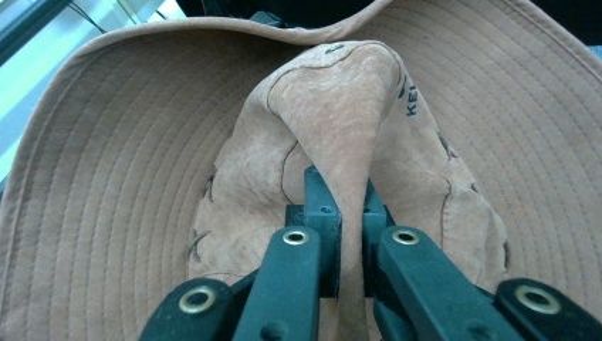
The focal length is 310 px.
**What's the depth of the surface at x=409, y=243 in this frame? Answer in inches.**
2.8 in

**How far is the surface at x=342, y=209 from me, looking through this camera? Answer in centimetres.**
8.8 cm

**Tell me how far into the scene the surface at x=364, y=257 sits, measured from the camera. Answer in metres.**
0.086 m

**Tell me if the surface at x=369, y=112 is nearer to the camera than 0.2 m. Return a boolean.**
true

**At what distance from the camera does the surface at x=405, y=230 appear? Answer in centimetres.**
7.7 cm

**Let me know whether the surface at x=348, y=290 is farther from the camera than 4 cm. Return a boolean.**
true

